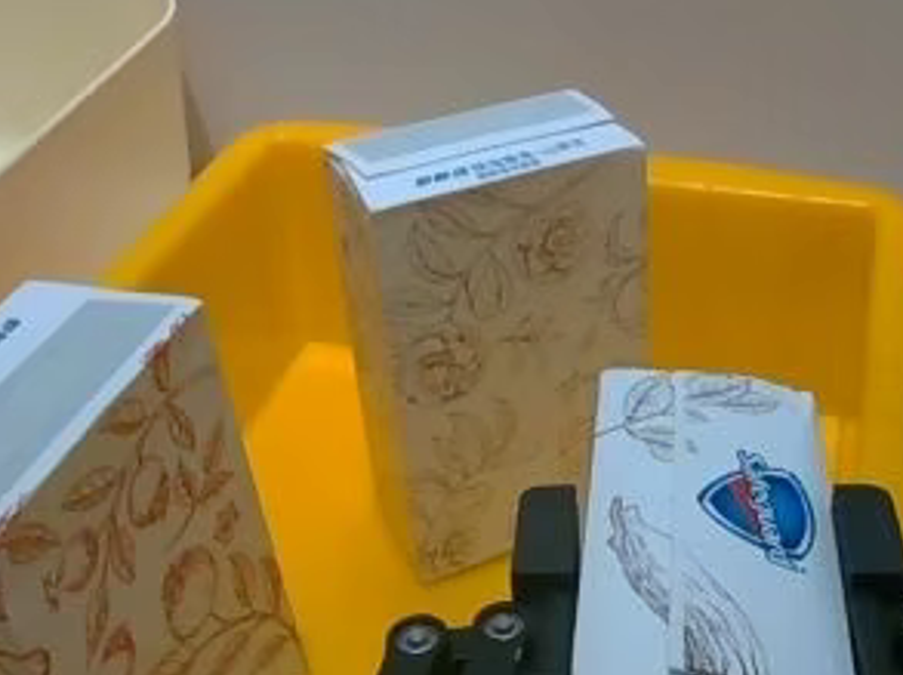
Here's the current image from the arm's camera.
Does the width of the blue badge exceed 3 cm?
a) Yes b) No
b
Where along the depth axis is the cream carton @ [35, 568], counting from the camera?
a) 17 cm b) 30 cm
a
